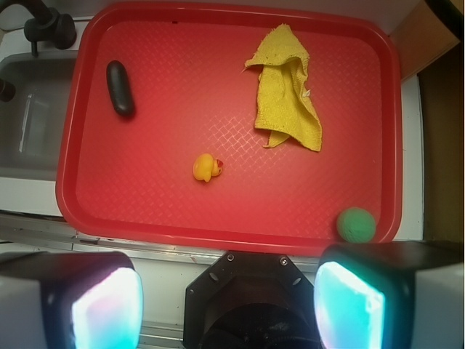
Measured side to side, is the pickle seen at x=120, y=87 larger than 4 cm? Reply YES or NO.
NO.
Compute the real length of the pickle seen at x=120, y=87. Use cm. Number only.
7.3
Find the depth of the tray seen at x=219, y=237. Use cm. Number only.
28.8
